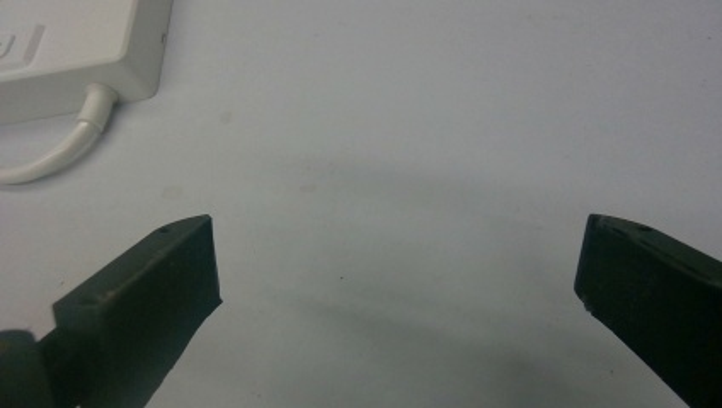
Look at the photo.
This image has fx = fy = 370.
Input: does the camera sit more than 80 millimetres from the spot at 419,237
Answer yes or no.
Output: yes
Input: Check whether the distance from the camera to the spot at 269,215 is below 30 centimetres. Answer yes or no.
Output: yes
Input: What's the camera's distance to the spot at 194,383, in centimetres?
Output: 12.1 centimetres
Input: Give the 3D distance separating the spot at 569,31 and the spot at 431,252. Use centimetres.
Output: 13.5 centimetres
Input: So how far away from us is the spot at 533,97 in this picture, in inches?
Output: 6.4 inches
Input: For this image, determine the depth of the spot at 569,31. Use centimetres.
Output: 17.9 centimetres
